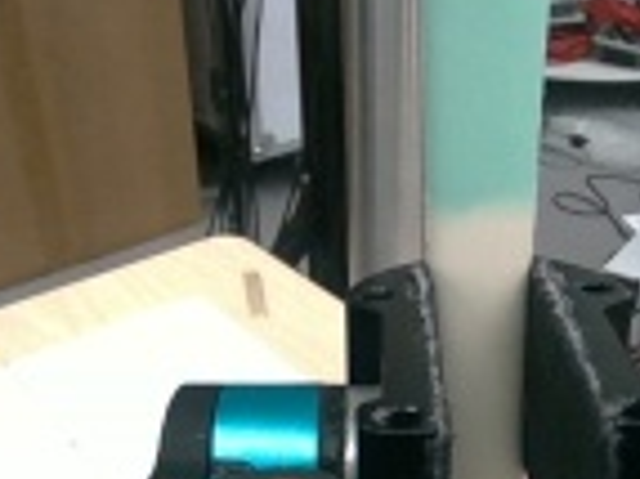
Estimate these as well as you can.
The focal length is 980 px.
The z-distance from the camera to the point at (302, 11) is 132 centimetres.
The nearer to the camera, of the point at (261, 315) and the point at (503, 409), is the point at (503, 409).
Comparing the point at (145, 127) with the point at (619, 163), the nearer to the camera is the point at (145, 127).
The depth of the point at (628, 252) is 178 centimetres.
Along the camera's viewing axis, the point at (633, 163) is 251 centimetres out.
